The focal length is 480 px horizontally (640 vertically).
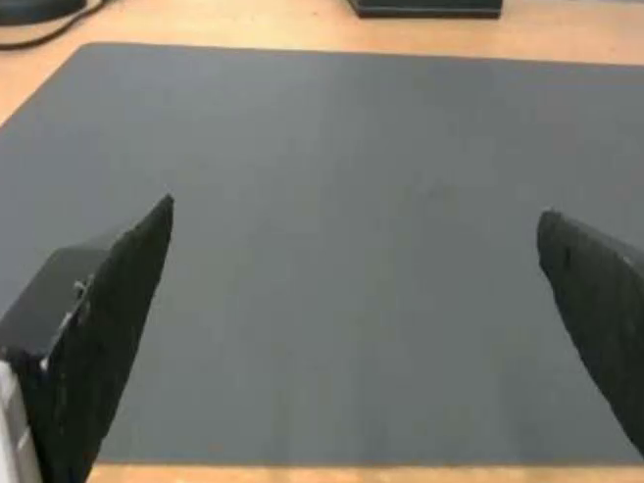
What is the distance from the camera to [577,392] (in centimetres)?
22.7

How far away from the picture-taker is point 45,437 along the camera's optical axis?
7.8 cm

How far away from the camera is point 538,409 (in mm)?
220

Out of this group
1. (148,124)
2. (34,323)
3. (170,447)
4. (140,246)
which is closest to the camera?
(34,323)

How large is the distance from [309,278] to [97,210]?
141mm

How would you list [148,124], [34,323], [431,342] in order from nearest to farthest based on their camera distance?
[34,323], [431,342], [148,124]

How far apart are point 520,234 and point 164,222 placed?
0.814ft

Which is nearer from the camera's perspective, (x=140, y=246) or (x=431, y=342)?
(x=140, y=246)

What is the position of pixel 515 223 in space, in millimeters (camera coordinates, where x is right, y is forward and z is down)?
(126, 314, -9)

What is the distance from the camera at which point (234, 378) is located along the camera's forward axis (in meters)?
0.22

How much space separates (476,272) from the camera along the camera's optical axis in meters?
0.28

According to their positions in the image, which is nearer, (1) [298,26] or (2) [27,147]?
(2) [27,147]

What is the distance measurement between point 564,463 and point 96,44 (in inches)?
20.45

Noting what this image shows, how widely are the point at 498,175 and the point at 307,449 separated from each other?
0.23 metres

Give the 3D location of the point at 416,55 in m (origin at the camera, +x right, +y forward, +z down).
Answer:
(0.104, 0.529, -0.156)

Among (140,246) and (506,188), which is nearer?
(140,246)

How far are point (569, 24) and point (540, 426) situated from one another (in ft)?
1.87

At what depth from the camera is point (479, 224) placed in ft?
1.02

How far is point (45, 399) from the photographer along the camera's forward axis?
0.253 feet

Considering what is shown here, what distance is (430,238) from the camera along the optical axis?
300 millimetres

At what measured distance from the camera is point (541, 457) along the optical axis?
0.667 feet

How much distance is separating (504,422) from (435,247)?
9.9 cm

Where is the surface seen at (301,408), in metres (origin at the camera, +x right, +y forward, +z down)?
(-0.009, 0.212, 0.055)
